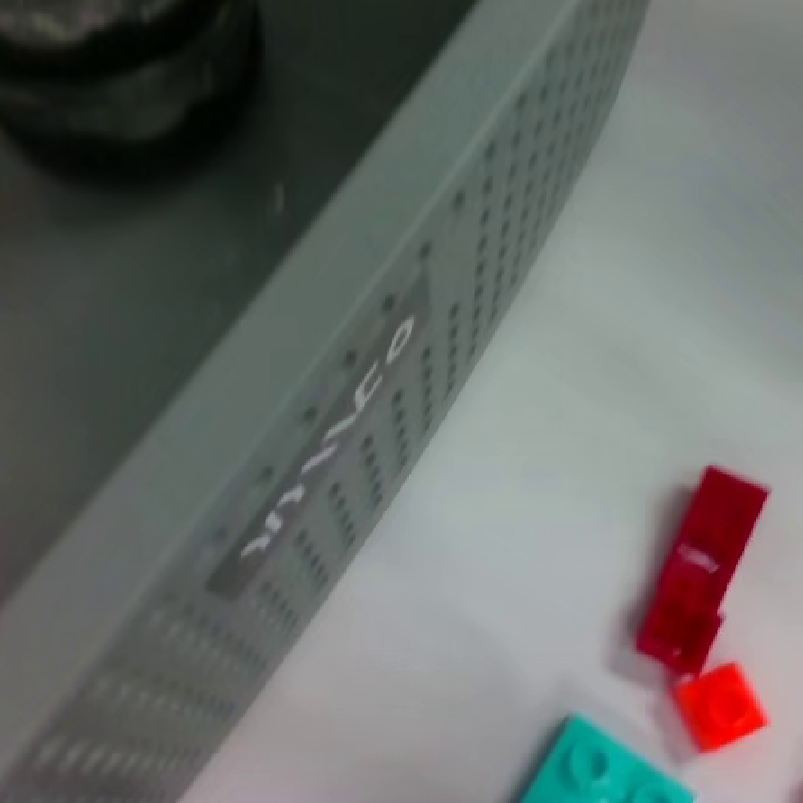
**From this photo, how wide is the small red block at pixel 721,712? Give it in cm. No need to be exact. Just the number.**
2

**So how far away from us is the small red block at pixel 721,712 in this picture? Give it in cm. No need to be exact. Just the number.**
26

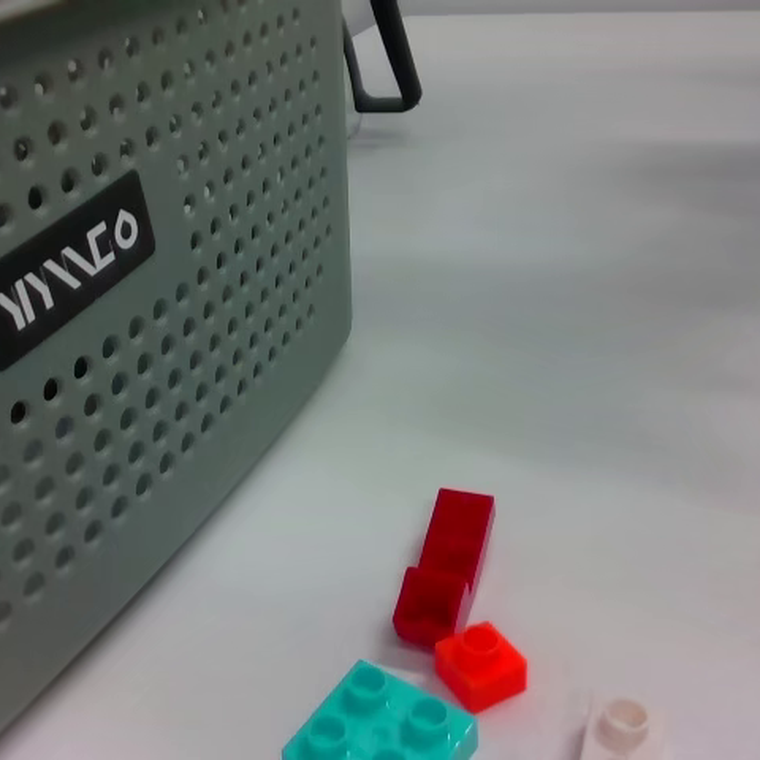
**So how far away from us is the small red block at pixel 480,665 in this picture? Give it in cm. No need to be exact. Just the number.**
22

